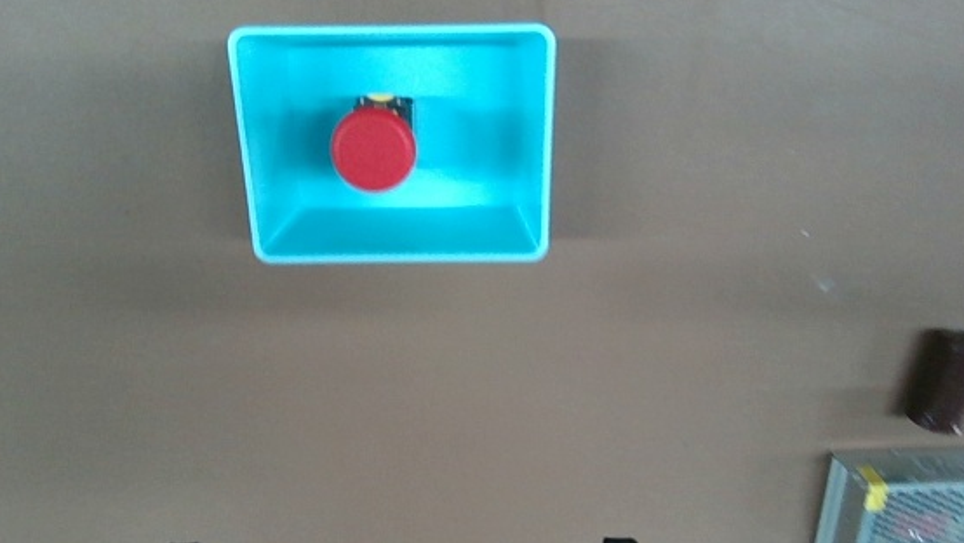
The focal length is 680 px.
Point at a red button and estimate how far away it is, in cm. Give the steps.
Position in the image: (371, 141)
Endpoints: (333, 148), (415, 148)
Span in the image = 415 - 333 = 82 px
Actual span: about 3.7 cm
Distance = focal length * actual span / span in the image = 680 * 3.7 / 82 = 30.7 cm
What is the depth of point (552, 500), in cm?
47.3
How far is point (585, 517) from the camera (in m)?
0.479
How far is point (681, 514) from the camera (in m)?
0.477
